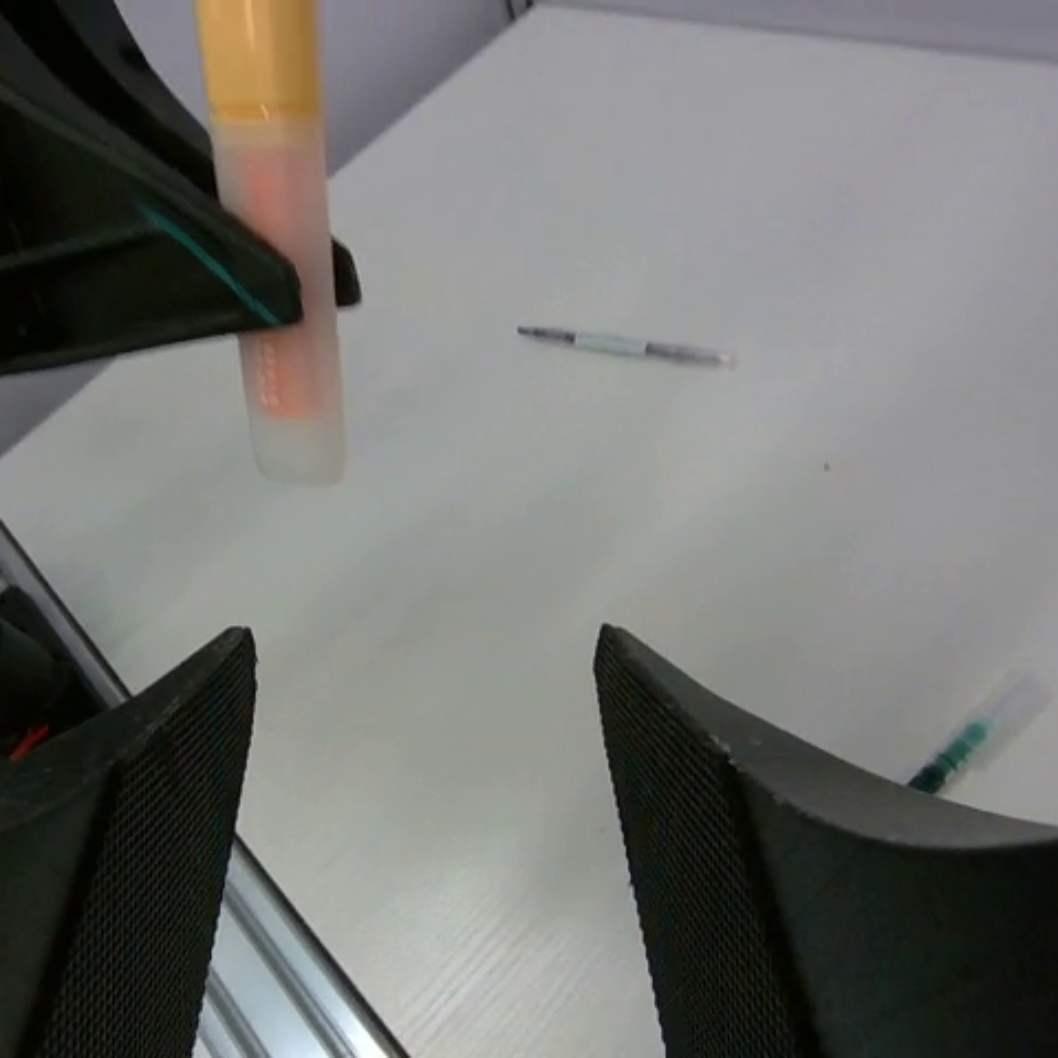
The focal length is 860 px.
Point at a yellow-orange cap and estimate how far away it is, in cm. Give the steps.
Pixel: (256, 42)
Edge pixels: (206, 60), (318, 60)
Size in the image = 318 − 206 = 112 px
Real size ≈ 2.1 cm
Distance from the camera = focal length × real size / size in the image = 860 × 2.1 / 112 = 16.1 cm
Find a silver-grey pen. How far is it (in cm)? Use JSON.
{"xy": [600, 342], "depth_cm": 54.7}
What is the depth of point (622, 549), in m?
0.460
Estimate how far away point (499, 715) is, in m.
0.430
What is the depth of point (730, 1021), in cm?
8.5
